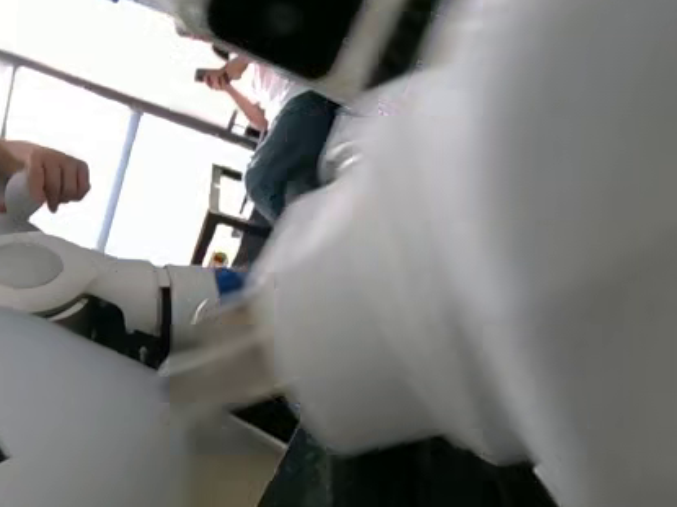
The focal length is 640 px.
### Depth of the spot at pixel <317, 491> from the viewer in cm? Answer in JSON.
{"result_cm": 6.3}

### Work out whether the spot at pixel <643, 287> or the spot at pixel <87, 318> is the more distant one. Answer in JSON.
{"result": "spot at pixel <87, 318>"}

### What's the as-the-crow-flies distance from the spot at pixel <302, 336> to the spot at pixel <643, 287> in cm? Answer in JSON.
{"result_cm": 3.2}

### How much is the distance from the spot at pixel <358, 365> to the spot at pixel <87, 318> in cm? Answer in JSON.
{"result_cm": 28.7}

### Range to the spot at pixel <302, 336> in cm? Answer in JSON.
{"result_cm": 6.3}

